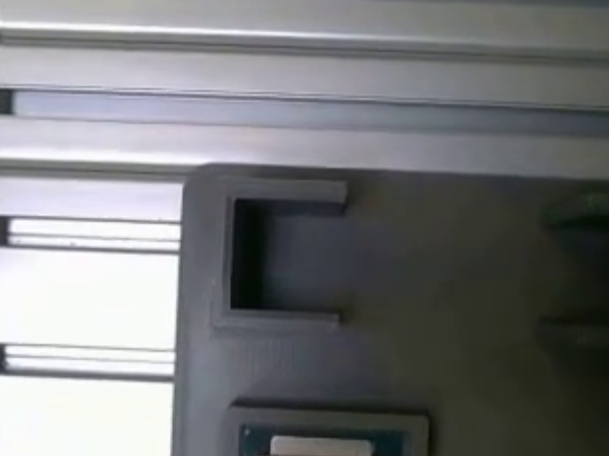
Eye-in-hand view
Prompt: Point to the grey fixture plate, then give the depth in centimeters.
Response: x=495, y=413, 23 centimeters

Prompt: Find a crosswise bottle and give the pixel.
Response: not found

